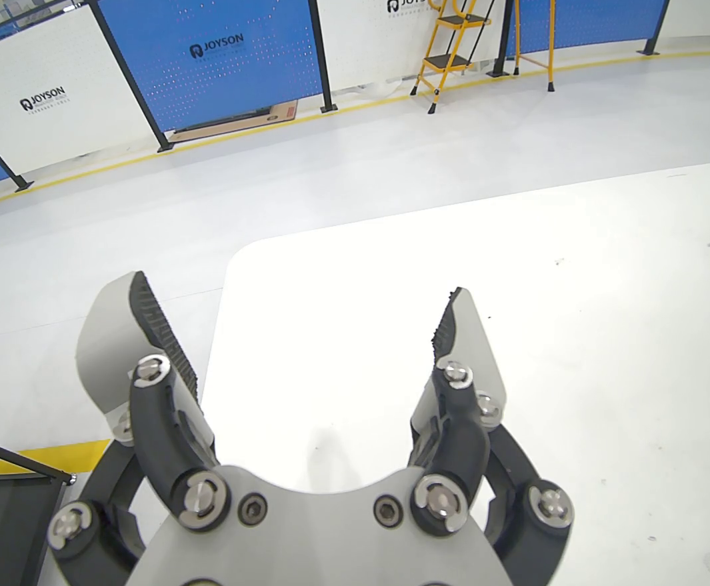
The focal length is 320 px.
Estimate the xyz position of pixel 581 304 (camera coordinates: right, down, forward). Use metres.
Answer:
(0.218, 0.011, 0.326)

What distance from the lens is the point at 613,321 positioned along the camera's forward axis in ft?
1.02

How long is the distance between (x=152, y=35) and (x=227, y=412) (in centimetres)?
272.0

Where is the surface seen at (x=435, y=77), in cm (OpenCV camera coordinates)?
(64.7, -173.3, 256.5)

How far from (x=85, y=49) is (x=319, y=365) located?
9.423 ft

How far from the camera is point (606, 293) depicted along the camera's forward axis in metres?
0.33

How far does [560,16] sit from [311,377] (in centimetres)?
345.7

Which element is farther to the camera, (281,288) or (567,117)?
(567,117)

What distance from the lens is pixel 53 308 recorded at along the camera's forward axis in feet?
4.63

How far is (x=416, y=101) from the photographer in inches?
97.08

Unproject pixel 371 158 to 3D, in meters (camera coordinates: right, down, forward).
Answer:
(0.103, -0.828, 1.963)

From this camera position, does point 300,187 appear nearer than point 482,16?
Yes

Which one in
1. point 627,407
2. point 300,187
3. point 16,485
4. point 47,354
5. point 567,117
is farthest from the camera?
point 567,117

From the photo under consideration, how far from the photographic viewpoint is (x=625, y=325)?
30.6 centimetres

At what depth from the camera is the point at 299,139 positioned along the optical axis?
228.1 cm

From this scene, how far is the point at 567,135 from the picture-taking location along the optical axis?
1884mm

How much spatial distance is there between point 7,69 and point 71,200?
38.12 inches

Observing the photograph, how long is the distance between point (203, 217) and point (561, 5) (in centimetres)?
305.4

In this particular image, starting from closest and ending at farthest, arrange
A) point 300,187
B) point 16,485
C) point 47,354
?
point 16,485
point 47,354
point 300,187

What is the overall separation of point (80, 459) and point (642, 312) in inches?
59.90

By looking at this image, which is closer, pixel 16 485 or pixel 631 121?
pixel 16 485

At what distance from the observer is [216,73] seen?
213.2cm

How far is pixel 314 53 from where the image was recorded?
7.312ft
